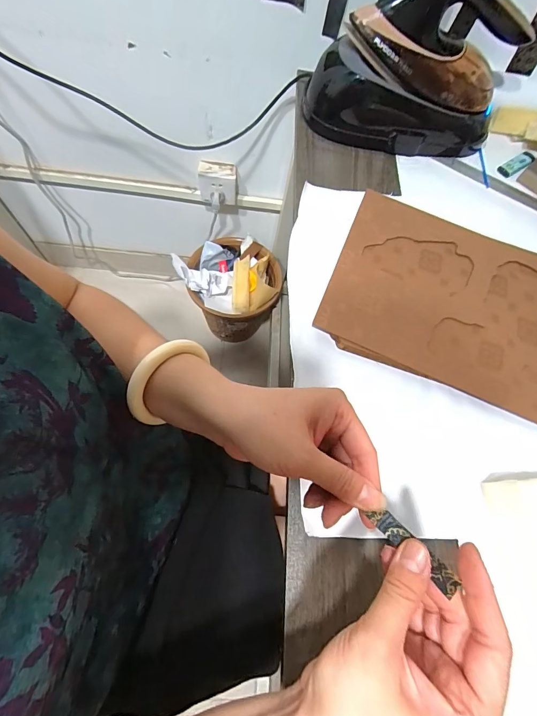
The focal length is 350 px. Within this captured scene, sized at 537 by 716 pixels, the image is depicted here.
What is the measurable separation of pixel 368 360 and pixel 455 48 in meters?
0.473

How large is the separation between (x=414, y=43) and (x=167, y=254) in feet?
2.810

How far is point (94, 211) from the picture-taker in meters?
0.950

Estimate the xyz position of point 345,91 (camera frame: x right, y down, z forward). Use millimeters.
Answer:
(115, -399, 486)

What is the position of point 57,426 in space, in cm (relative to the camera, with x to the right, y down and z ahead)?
(-13.1, 4.1, 22.2)

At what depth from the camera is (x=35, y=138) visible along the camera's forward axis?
2.406 ft

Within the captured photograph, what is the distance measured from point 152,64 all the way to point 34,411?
0.680m

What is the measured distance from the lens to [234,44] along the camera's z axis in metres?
0.573

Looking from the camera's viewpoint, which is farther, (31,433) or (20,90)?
(20,90)

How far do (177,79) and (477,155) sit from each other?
557mm

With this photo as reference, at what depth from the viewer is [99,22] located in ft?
1.759

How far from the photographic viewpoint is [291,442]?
229 mm

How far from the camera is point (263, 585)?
379 millimetres

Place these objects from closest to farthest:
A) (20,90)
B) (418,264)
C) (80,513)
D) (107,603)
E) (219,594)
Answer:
(80,513)
(107,603)
(219,594)
(418,264)
(20,90)

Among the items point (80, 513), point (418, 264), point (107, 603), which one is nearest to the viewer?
point (80, 513)

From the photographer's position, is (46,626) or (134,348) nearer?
(46,626)

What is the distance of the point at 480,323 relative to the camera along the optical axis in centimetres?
42.6

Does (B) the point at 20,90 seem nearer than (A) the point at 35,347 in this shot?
No

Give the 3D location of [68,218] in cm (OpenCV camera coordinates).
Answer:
(-57.4, -40.8, 97.6)

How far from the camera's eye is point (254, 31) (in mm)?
543

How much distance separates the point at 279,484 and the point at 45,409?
0.413 m

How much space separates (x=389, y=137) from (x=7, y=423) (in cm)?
59.3

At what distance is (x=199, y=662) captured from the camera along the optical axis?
0.344 m
